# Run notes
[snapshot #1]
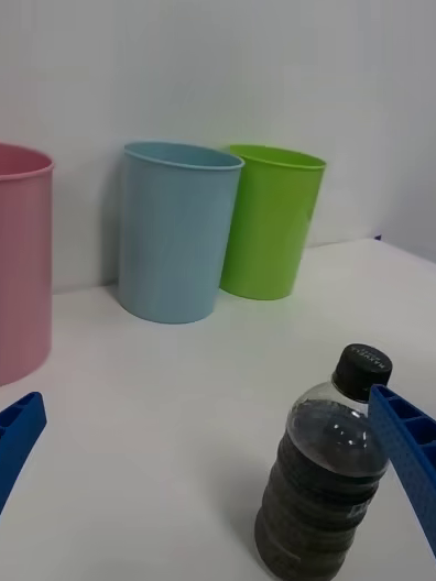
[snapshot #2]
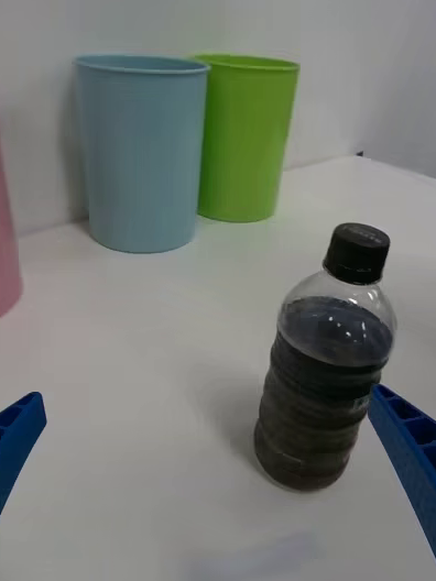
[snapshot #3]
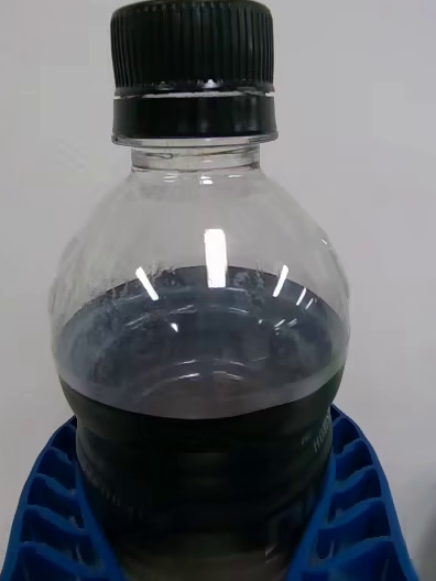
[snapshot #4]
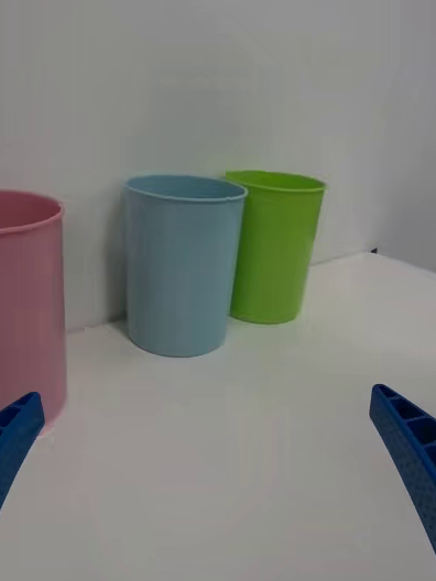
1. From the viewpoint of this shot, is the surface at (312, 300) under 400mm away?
No
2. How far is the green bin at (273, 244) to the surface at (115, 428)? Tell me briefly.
Roughly 344mm in a straight line.
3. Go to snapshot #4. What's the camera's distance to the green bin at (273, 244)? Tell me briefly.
648mm, roughly.
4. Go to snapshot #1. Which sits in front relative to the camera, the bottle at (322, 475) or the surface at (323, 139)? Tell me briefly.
Should be the bottle at (322, 475).
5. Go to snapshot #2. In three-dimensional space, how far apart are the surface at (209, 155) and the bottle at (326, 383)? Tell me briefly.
450mm or so.
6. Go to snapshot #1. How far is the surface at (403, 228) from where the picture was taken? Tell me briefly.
About 1159mm from the camera.
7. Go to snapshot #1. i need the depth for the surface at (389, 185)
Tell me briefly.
Somewhere near 1026mm.
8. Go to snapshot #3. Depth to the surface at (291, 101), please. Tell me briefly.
220mm or so.
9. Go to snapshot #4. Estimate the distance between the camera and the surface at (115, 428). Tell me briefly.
461mm, roughly.
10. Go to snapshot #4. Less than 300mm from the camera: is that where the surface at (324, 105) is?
No
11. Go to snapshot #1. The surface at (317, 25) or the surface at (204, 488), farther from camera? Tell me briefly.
The surface at (317, 25), I'd say.
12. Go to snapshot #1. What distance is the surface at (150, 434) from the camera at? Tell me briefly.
Maybe 422mm.
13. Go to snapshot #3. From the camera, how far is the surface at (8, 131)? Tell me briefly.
About 215mm from the camera.
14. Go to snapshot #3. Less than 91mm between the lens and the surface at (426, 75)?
No
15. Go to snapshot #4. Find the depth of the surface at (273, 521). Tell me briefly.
Somewhere near 379mm.
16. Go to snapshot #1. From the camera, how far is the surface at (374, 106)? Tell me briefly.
About 865mm from the camera.
